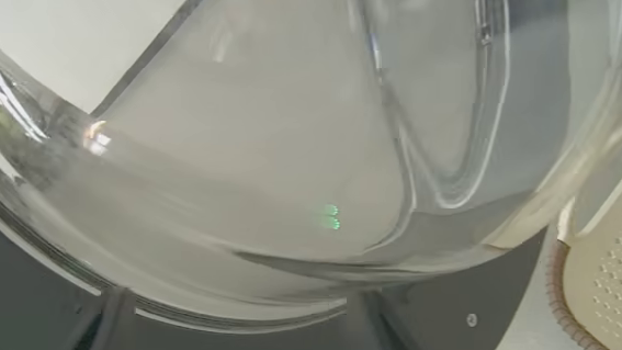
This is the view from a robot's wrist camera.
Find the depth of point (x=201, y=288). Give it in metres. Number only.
0.176
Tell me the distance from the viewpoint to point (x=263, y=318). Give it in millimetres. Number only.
191
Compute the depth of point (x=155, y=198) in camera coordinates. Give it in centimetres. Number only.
15.8
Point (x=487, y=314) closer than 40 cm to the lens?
yep
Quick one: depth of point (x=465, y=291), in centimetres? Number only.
27.5
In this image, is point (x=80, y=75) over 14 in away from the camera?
nope
